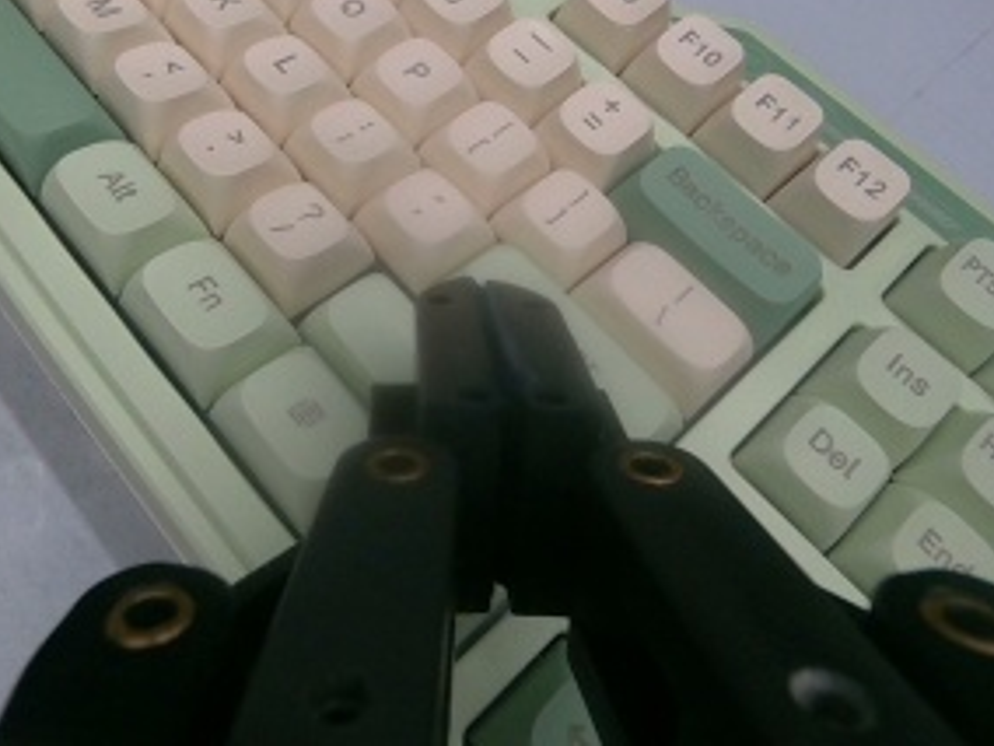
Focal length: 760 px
Q: Which horizontal direction does the Backspace key at pixel (722, 222) take toward the Fn key at pixel (204, 299) in this image, right or left?
A: left
Q: In terms of width, is the Fn key at pixel (204, 299) smaller than 1.3 inches? True or false?
A: true
